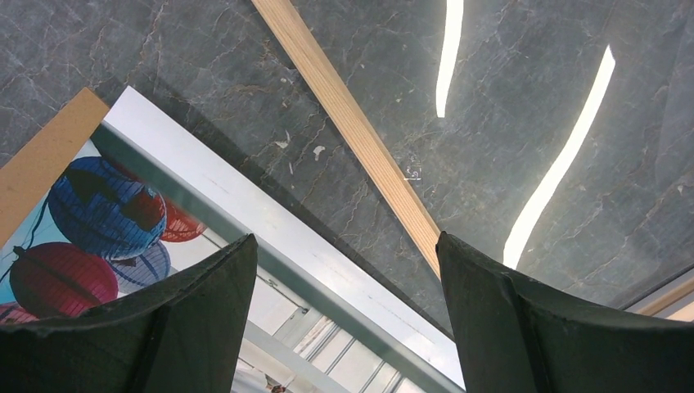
The camera is separated from the thin brown backing board near x=29, y=173 by 21 centimeters.
The lateral offset of the thin brown backing board near x=29, y=173 from the gripper fingertips is 19 centimeters to the left.
